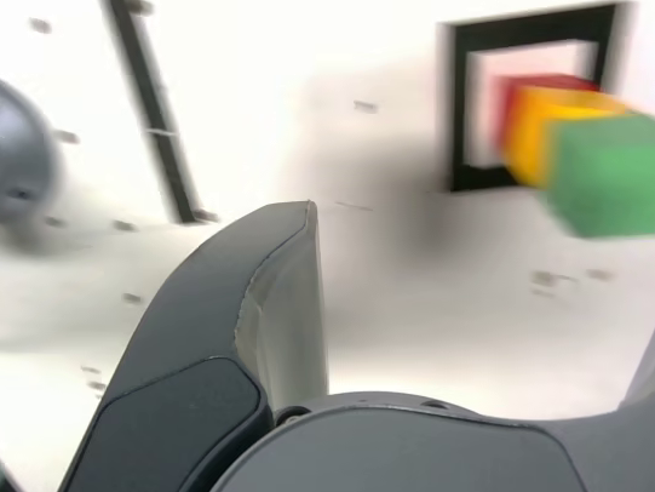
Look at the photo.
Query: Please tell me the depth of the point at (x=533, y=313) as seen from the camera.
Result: around 37.2 cm
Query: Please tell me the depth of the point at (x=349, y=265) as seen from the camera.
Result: around 35.3 cm
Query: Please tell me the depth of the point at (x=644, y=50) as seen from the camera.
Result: around 27.2 cm
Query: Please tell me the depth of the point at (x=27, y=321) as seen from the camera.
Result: around 38.8 cm
